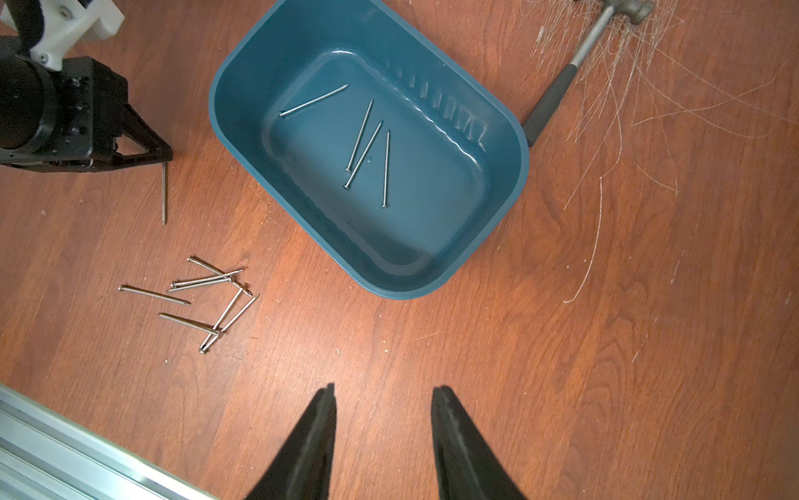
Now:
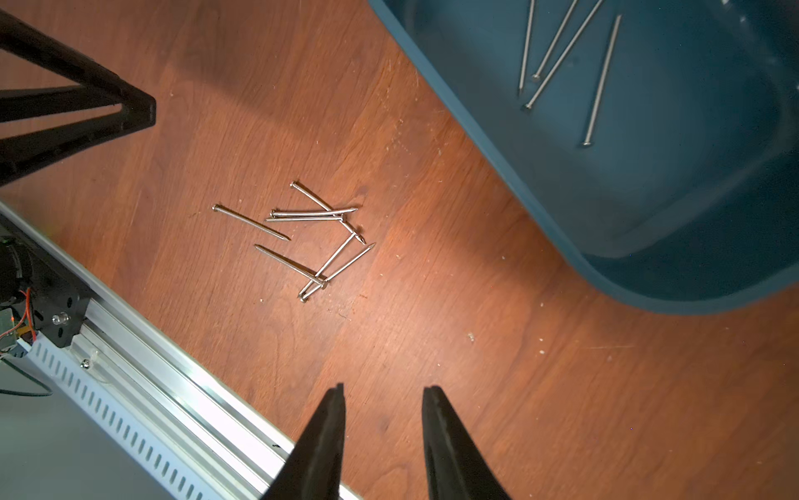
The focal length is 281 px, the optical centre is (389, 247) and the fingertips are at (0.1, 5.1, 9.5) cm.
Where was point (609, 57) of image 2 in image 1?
[387, 154]
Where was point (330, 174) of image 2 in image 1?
[220, 247]
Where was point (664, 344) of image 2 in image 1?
[456, 325]
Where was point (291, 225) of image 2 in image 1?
[190, 291]
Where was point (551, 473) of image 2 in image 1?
[409, 446]
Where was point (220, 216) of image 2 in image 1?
[126, 294]
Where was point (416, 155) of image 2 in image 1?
[282, 225]
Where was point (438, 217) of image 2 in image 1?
[303, 266]
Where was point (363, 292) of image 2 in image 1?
[254, 334]
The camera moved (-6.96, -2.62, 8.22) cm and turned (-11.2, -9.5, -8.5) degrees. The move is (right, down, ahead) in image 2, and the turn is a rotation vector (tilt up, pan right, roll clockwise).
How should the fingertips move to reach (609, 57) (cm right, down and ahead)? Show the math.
In image 1: (387, 154)
Lens distortion: small
Without the rotation = (387, 154) rotated by (11.2, 9.5, 8.5) degrees = (456, 90)
Parallax in x = 456 - 609 = -153 px
Pixels from centre = 456 - 389 = 67 px
Depth = (focal length × move right - pixels from centre × move ahead) / parallax = (281 × (-6.96) - 67 × 8.22) / (-153) = (-1955.76 - 550.74) / (-153) = -2506.5 / (-153) = 16.4 cm
Right of the camera ≈ 12.9 cm
Down from the camera ≈ -10.4 cm
Offset = (right, down, depth) - fingertips = (12.9, -10.4, 16.4) - (0.1, 5.1, 9.5) = (12.8, -15.5, 6.9) cm
Between the fingers? no
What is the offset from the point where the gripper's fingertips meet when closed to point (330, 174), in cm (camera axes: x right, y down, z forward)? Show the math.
In image 1: (220, 247)
Lens distortion: small
Without the rotation = (220, 247) rotated by (11.2, 9.5, 8.5) degrees = (280, 173)
Parallax in x = 280 - 330 = -50 px
Pixels from centre = 280 - 389 = -109 px
Depth = (focal length × move right - pixels from centre × move ahead) / parallax = (281 × (-6.96) - (-109) × 8.22) / (-50) = (-1955.76 - (-895.98)) / (-50) = -1059.78 / (-50) = 21.2 cm
Right of the camera ≈ -4.4 cm
Down from the camera ≈ -5.1 cm
Offset = (right, down, depth) - fingertips = (-4.4, -5.1, 21.2) - (0.1, 5.1, 9.5) = (-4.5, -10.2, 11.7) cm
Between the fingers? no
